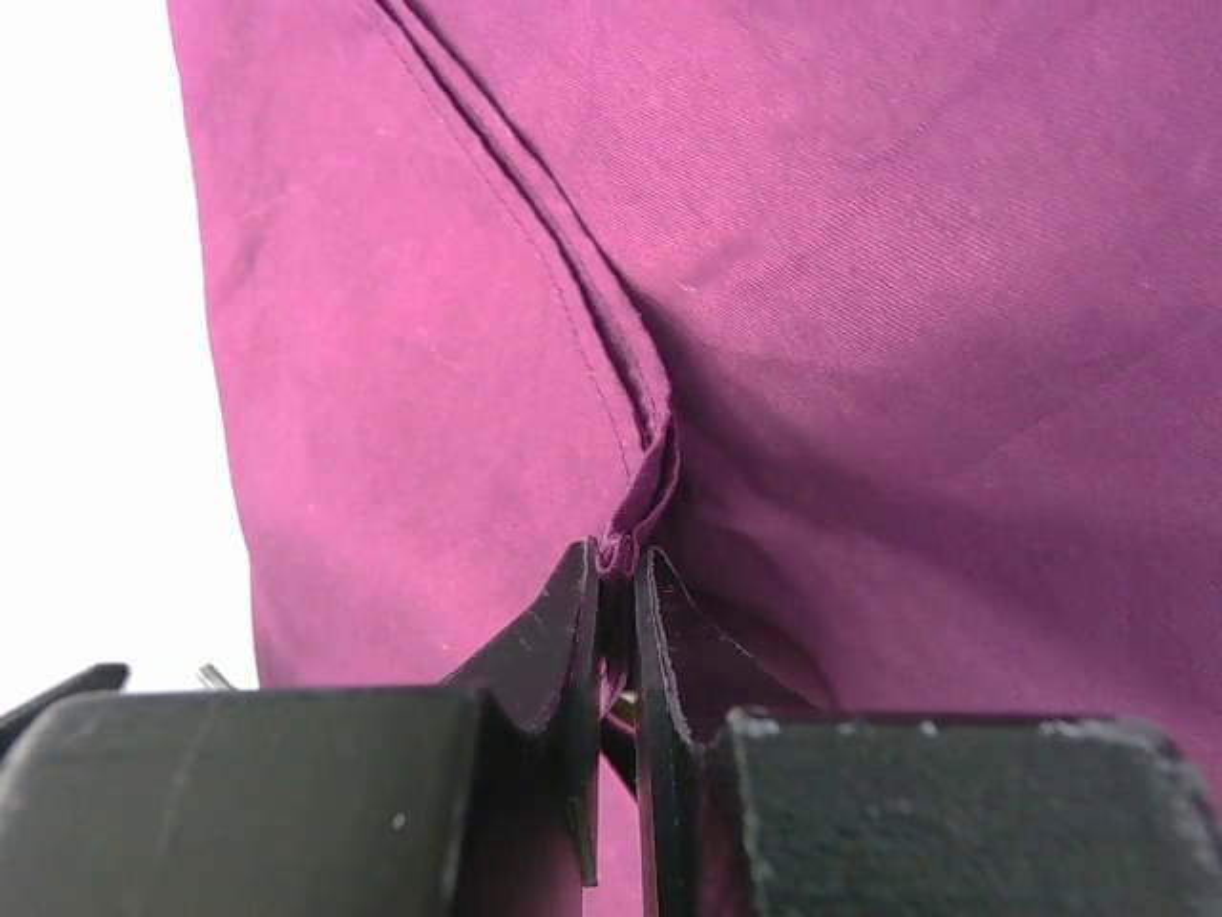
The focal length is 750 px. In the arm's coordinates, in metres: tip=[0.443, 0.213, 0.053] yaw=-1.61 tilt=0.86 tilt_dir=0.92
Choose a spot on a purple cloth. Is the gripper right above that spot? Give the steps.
Purple cloth: pixel (905, 239)
Spot straight below the gripper: (696, 519)
Offset right in the picture ≈ 0.037 m
Offset up in the picture ≈ 0.062 m
Picture right, in the arm's axes = (cos(yaw), sin(yaw)) = (cos(-1.61), sin(-1.61)) = (-0.039, -0.999)
Picture up, in the arm's axes = (-sin(yaw), cos(yaw)) = (0.999, -0.039)
Move = offset right * picture right + offset up * picture up = 0.037 * (-0.039, -0.999) + 0.062 * (0.999, -0.039) = (0.060, -0.039) m
Target = tip + move = (0.443, 0.213) + (0.060, -0.039) = (0.503, 0.174) m
Length of the move = sqrt(0.060^2 + (-0.039)^2) = 0.072 m
Lined up (within 0.02 m)? 0.072 >= 0.02, so no
